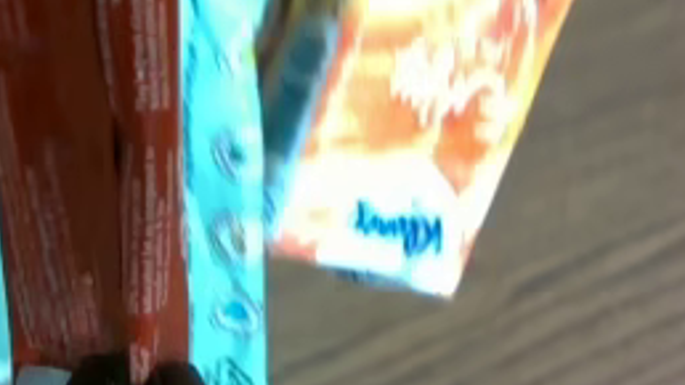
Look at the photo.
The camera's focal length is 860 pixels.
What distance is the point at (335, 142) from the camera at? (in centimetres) 18 cm
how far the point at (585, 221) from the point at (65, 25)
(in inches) 7 in
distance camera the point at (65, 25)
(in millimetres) 95 mm
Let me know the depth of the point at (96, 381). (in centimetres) 8 cm
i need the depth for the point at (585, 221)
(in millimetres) 251 mm
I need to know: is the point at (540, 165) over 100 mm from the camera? Yes
